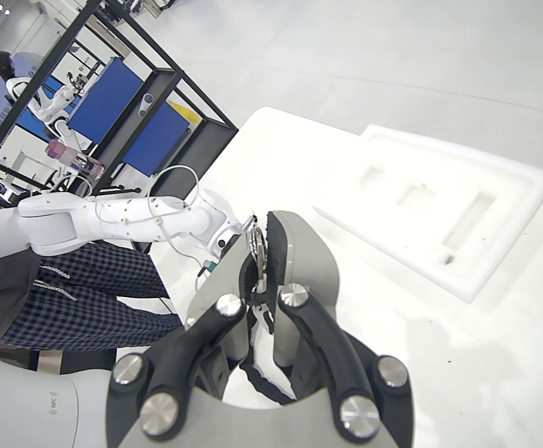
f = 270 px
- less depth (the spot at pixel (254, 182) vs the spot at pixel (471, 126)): The spot at pixel (254, 182)
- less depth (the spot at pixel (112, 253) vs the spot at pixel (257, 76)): The spot at pixel (112, 253)
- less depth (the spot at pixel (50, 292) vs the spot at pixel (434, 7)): The spot at pixel (50, 292)
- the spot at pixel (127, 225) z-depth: 476 mm
